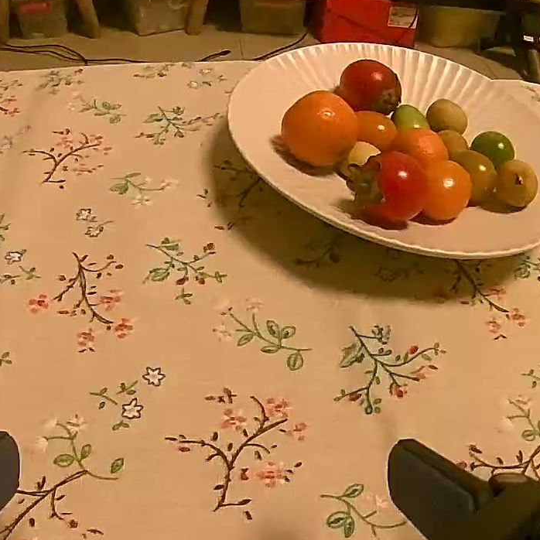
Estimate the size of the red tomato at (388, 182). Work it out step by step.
Real size ≈ 3.4 cm
Endpoints: (376, 155), (406, 221)
Size in the image = √((406 − 376)² + (221 − 155)²) = 72 px
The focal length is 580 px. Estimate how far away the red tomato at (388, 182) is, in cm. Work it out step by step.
Distance = focal length × real size ÷ size in the image = 580 × 3.4 ÷ 72 = 27.4 cm
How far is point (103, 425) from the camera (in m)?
0.236
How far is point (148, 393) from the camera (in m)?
0.246
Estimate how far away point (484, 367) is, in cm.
24.7
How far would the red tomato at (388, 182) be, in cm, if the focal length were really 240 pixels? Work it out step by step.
Distance = focal length × real size ÷ size in the image = 240 × 3.4 ÷ 72 = 11.3 cm
